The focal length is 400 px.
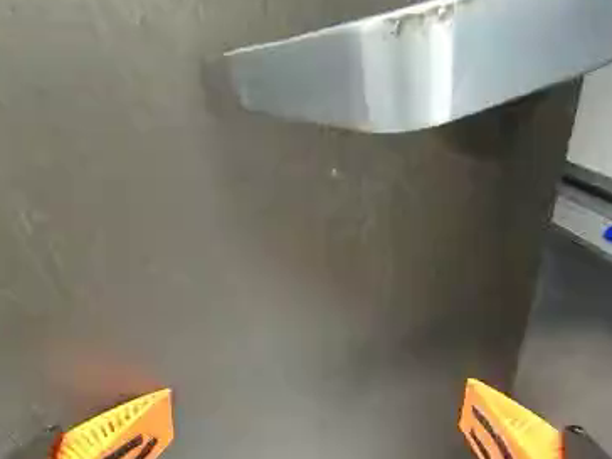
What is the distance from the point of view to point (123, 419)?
0.456ft

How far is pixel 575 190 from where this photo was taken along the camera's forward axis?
0.66 m

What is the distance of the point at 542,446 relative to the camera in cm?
12.3

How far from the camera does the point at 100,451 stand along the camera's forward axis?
0.13 m
